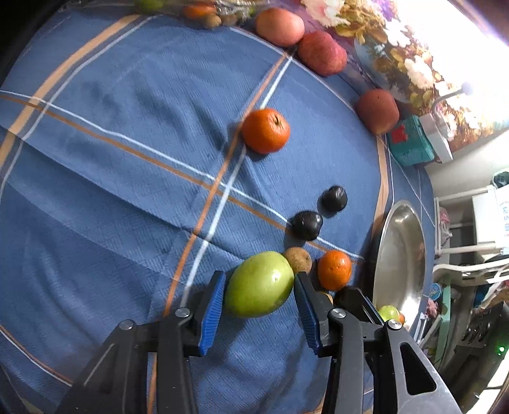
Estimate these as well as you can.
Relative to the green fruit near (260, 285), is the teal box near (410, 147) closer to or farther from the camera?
farther
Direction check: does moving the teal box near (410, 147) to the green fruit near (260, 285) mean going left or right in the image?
left
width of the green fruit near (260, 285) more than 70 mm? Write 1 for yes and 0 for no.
0
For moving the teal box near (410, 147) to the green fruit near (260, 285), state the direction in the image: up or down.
down
